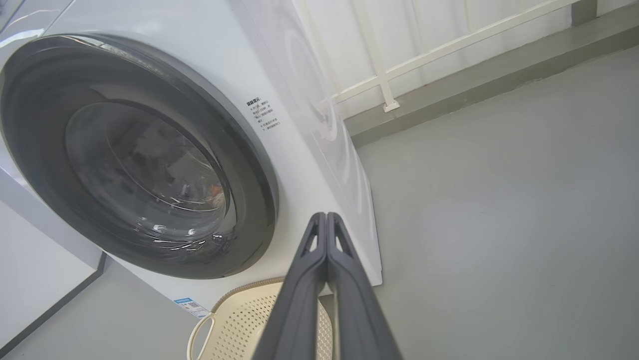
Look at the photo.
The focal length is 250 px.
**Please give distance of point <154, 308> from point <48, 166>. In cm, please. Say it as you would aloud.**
seventy-five centimetres

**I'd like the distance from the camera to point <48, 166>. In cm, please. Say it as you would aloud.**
forty-one centimetres

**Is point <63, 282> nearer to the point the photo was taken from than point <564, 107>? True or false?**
false

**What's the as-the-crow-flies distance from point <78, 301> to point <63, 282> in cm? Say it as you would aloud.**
twenty centimetres

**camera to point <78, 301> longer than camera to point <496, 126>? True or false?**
true

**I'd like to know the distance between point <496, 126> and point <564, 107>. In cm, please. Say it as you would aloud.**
twenty centimetres

